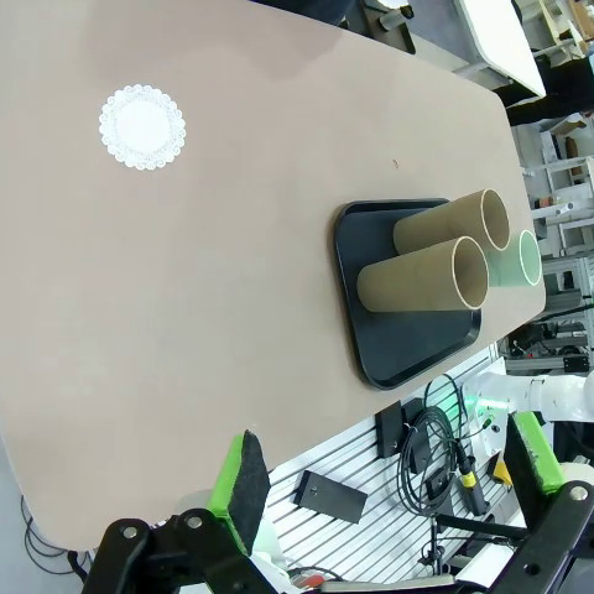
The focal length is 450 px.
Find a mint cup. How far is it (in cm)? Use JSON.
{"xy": [516, 266], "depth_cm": 63.9}
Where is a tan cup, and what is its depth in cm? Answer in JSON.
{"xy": [442, 277], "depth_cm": 49.5}
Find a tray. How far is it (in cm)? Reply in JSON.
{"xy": [397, 345], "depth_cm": 65.5}
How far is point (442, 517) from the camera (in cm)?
78.7
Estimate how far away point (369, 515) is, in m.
0.78
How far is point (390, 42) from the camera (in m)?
1.57
